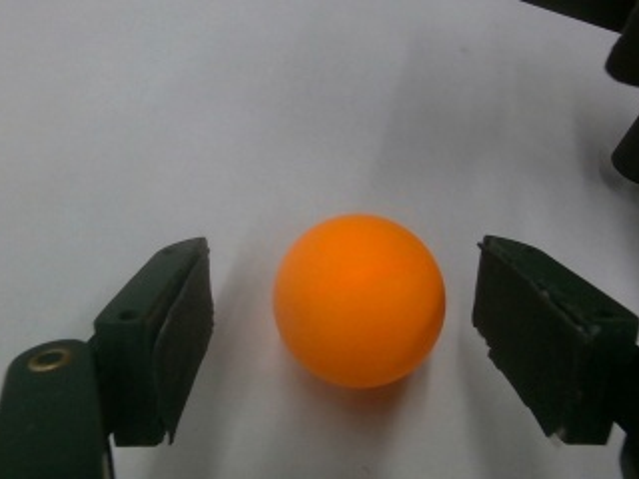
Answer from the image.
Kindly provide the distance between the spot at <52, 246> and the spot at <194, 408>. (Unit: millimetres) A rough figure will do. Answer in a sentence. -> The direct distance between the spot at <52, 246> and the spot at <194, 408> works out to 63 millimeters.
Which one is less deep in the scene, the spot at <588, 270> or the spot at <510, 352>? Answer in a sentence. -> Between the spot at <588, 270> and the spot at <510, 352>, the one more in the foreground is the spot at <510, 352>.
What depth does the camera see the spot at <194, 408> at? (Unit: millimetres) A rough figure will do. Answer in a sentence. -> The spot at <194, 408> appears at a camera distance of 103 millimeters.
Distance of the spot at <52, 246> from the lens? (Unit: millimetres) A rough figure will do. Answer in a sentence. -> From the look of it, the spot at <52, 246> is 121 millimeters from the camera.
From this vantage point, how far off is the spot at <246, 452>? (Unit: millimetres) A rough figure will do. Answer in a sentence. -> The camera is separated from the spot at <246, 452> by 100 millimeters.
